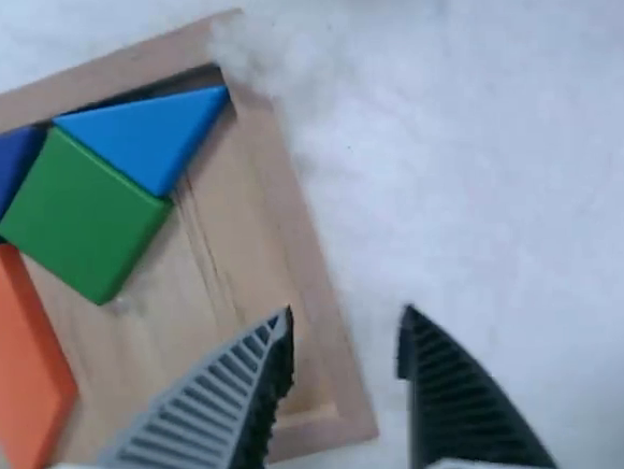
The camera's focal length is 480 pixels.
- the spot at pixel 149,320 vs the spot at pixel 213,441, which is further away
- the spot at pixel 149,320
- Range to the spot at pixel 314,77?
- about 13 cm
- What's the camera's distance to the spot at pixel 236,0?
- about 13 cm
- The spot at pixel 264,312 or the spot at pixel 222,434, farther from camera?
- the spot at pixel 264,312
